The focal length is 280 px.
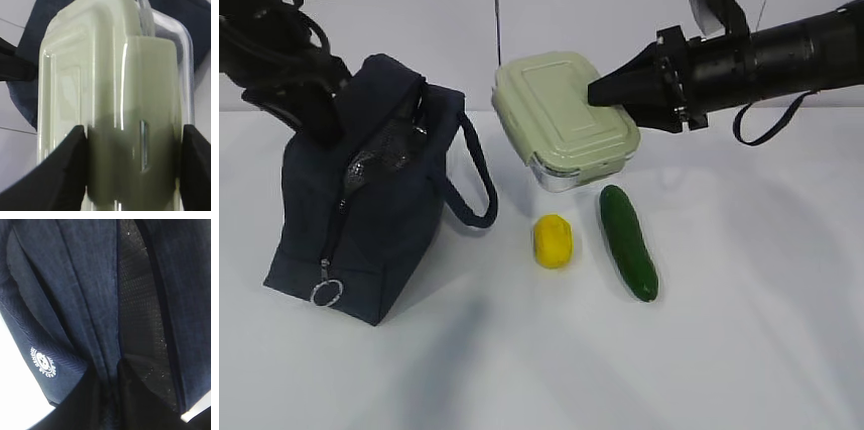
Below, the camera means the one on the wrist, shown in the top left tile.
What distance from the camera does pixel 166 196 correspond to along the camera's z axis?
99mm

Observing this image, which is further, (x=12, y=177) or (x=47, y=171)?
(x=12, y=177)

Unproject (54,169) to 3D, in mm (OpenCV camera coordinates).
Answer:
(-15, 18, 86)

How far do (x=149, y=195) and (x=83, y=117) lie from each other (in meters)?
0.040

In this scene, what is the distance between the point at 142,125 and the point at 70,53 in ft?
0.186

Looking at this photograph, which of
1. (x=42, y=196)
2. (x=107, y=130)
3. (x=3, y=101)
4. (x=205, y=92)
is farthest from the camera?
(x=3, y=101)

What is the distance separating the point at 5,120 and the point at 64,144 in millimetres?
1089

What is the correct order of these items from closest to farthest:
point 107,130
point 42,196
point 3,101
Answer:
point 42,196 < point 107,130 < point 3,101

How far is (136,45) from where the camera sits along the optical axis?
9.5 centimetres

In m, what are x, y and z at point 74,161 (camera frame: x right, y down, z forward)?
(-0.010, 0.018, 0.093)

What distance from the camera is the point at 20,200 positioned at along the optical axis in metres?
0.071

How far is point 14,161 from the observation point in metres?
1.163

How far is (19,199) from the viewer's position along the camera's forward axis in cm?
7.2

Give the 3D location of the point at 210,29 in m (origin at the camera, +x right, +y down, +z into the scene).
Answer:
(0.126, -0.091, 0.321)

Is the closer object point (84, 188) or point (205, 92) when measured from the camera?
point (84, 188)

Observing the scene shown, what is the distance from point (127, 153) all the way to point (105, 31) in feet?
0.148

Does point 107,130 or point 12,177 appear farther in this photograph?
point 12,177

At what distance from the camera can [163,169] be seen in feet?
0.321

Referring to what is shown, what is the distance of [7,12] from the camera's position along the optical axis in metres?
0.948

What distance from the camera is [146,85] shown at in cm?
9.5

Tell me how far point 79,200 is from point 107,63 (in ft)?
0.159

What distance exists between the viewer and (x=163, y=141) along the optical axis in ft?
0.321

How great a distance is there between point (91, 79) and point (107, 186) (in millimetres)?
39
